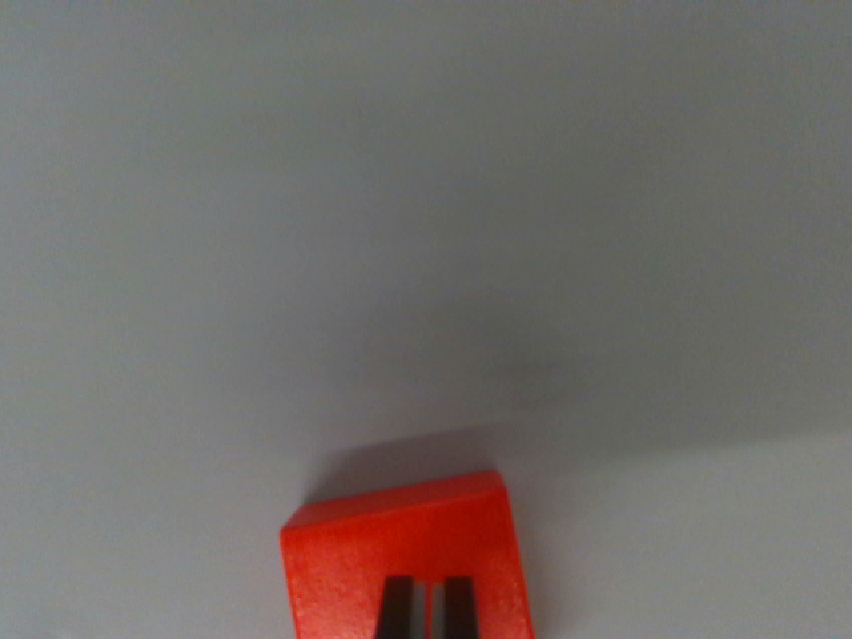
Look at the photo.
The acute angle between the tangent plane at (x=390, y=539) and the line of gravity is 87°.
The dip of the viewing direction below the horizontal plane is 90°.
